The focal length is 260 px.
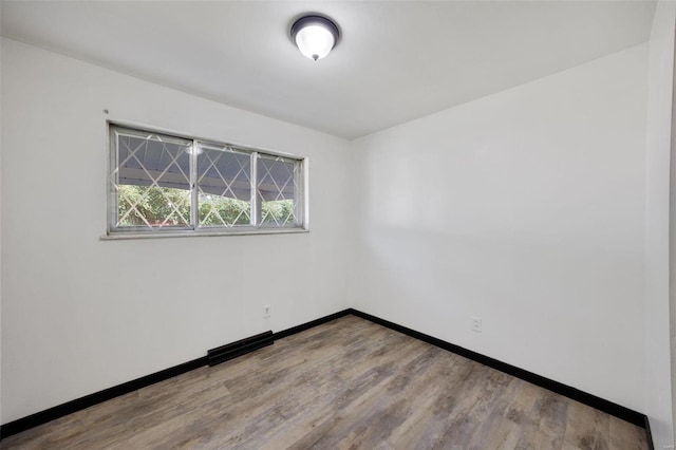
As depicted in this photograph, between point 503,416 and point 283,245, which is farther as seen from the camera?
point 283,245

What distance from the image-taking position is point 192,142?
235 centimetres

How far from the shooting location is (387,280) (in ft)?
10.3

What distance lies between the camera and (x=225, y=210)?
2578 mm

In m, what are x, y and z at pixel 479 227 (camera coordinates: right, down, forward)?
(1.28, 0.02, 2.33)

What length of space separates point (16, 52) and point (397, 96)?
8.60 ft

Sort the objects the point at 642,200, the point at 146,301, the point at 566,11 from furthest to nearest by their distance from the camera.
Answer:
the point at 146,301
the point at 642,200
the point at 566,11

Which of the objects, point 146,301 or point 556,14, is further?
point 146,301

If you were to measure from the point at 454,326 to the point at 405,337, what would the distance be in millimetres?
583

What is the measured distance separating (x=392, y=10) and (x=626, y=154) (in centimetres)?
175

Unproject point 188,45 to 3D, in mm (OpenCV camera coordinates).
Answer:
(-948, -1136, 1628)

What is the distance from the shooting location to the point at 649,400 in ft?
5.08

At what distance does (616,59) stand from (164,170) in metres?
3.43

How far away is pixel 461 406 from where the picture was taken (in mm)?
1801

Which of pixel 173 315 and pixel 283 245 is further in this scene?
pixel 283 245

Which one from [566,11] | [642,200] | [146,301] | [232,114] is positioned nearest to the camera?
[566,11]

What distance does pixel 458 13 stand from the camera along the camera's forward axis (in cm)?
138

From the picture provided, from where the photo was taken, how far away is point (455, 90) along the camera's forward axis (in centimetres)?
219

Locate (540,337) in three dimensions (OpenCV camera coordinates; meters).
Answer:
(1.57, 0.88, 2.00)

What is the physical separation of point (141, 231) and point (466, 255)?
2.83 m

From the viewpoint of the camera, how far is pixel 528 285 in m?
2.05

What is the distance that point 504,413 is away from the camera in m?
1.73

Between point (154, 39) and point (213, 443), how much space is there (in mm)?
2449
